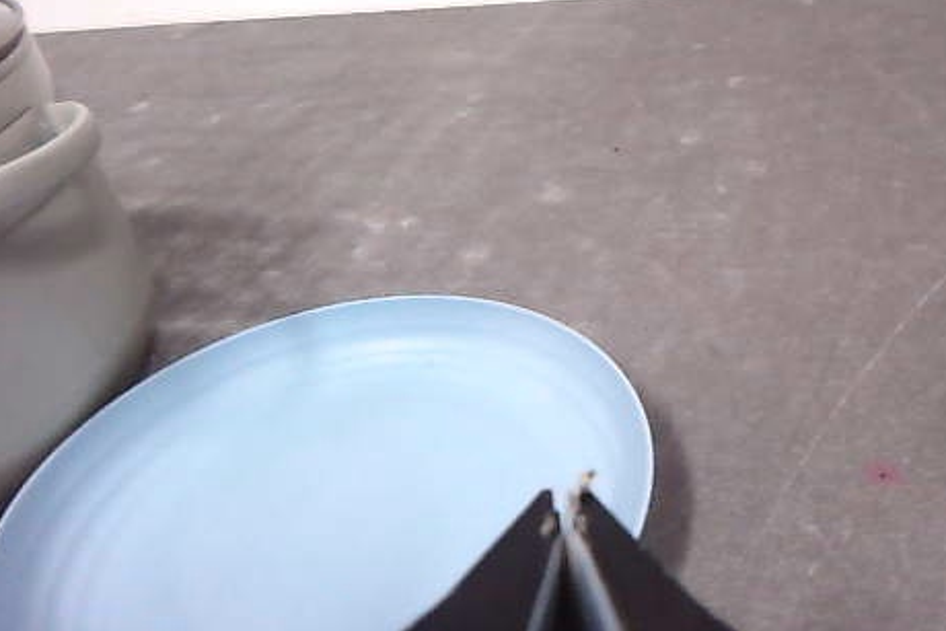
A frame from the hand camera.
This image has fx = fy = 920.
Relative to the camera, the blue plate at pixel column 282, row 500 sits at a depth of thirty-one centimetres.
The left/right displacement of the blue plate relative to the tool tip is nine centimetres left.
